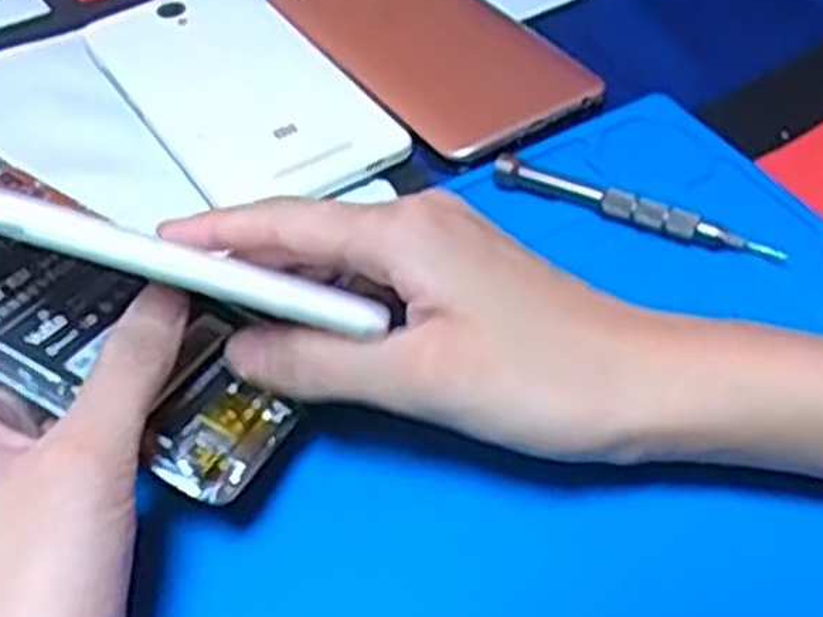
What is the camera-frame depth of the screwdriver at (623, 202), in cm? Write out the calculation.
Opposite edges: (494, 165), (787, 259)
Actual size across the view ≈ 10.6 cm
Size in the image = sqrt((787 - 494)^2 + (259 - 165)^2) = 308 px
Focal length ≈ 1130 px
Depth = focal length * actual size / size in the image = 1130 * 10.6 / 308 = 38.9 cm
